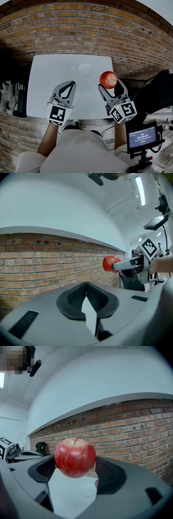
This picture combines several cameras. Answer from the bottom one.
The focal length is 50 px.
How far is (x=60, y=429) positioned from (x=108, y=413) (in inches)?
23.65

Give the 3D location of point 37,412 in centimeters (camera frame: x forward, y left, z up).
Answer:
(78.1, 108.9, 47.0)

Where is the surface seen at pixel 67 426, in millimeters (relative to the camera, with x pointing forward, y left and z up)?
(595, 225, 69)

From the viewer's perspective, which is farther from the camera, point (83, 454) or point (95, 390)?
point (95, 390)

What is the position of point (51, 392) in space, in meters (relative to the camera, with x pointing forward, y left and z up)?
(0.606, 0.565, 0.700)

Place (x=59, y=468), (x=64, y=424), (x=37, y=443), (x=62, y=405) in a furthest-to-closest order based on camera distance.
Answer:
(x=37, y=443) → (x=64, y=424) → (x=62, y=405) → (x=59, y=468)

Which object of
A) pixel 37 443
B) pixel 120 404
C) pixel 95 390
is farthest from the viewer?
pixel 37 443

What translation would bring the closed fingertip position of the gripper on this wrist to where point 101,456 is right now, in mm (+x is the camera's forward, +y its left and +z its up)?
(336, -167, -157)

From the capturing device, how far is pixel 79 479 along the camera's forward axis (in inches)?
16.15

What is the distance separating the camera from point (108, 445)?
1.407 feet

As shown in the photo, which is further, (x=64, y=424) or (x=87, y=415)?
(x=64, y=424)

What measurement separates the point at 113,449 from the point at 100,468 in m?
0.409

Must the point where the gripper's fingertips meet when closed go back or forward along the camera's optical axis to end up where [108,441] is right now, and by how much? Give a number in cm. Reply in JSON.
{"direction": "forward", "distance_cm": 33.0}

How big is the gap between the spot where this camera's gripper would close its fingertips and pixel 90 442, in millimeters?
392

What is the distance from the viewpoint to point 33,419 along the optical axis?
881 mm

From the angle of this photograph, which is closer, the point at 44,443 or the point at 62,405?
the point at 62,405

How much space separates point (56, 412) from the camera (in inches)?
19.43

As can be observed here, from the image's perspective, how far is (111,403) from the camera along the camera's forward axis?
1.293 feet

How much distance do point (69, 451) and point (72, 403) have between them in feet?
1.583

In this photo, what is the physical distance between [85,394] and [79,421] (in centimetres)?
27.2

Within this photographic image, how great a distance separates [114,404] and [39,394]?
1884mm

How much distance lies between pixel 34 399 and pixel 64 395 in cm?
201.6

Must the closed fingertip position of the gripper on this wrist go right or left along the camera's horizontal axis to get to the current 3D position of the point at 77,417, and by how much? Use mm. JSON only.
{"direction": "left", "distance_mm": 71}

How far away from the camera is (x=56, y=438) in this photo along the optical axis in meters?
0.662

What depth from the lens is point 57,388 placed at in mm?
548

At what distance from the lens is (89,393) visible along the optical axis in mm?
367

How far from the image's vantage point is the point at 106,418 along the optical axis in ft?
1.470
